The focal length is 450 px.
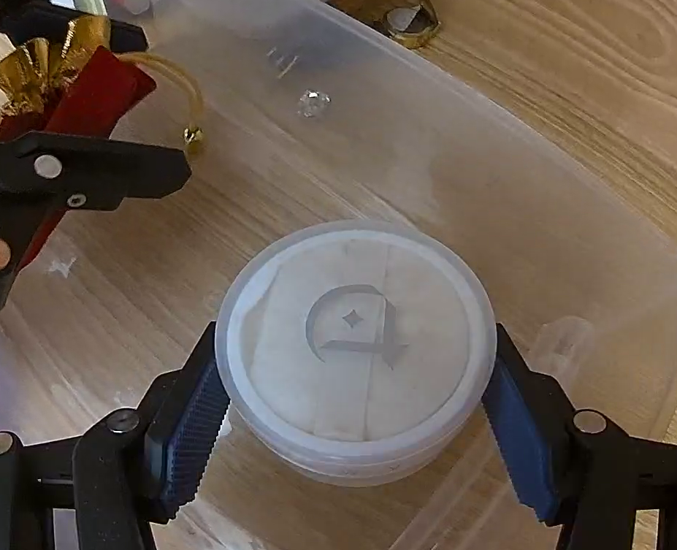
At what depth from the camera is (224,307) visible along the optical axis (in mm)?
106

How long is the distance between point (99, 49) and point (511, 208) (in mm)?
141

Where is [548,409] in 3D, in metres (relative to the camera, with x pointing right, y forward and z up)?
(0.042, 0.081, -0.028)

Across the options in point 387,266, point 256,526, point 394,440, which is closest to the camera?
point 394,440

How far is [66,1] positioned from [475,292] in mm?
199

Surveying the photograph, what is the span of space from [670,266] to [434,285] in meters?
0.066

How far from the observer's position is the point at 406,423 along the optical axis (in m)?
0.089

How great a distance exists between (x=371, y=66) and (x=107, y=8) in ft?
0.469

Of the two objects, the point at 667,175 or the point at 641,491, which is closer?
the point at 641,491

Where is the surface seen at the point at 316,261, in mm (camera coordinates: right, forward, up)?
(-5, 112, 3)

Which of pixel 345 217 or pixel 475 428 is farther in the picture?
pixel 345 217

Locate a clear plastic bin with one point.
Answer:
(507,174)

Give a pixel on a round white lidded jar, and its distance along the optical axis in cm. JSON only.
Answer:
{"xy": [357, 350], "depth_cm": 9.9}

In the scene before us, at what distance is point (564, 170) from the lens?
4.01 inches

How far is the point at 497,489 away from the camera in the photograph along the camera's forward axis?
14.4 centimetres

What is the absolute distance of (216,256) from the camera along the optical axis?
165 millimetres

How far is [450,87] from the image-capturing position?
108mm

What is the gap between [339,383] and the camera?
9.5 cm

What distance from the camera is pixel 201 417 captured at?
0.087 m
